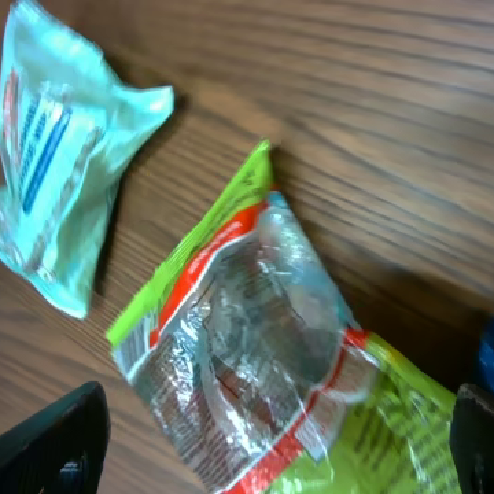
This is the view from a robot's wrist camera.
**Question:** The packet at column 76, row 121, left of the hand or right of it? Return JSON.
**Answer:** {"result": "left"}

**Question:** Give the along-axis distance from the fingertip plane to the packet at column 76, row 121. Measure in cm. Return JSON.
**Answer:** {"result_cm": 11.4}

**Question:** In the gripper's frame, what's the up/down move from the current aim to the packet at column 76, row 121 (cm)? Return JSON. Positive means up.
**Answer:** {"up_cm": 4.2}

